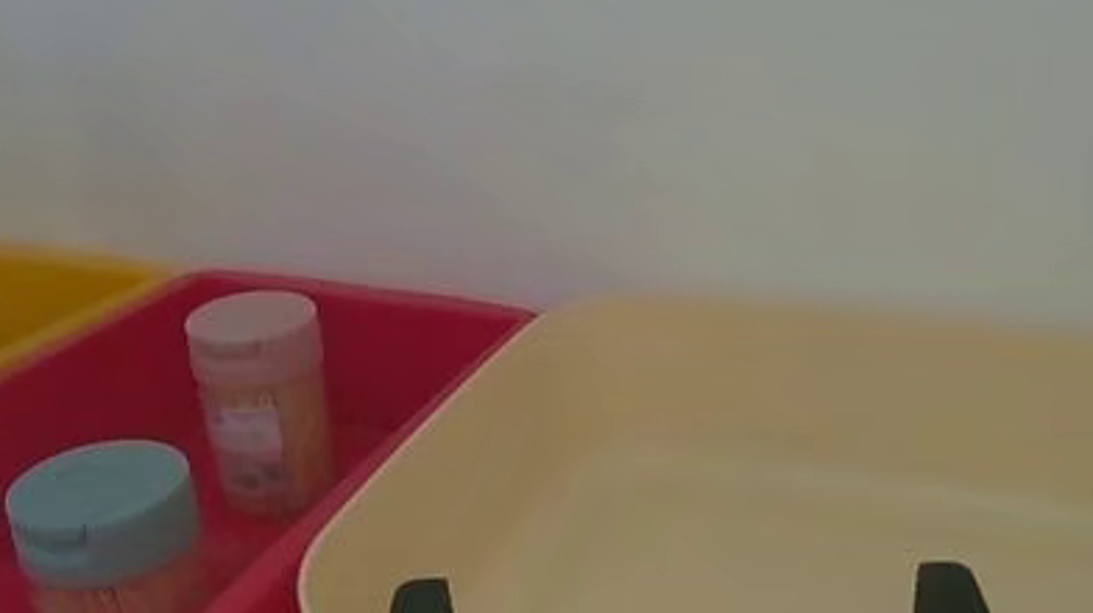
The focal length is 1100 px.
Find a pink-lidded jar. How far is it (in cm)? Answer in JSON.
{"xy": [255, 341], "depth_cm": 41.2}
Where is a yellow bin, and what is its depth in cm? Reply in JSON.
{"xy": [6, 296], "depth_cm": 54.1}
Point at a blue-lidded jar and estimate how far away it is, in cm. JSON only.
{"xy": [107, 519], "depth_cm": 30.0}
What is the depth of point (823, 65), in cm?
42.1
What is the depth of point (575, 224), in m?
0.48
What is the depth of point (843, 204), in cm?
44.3
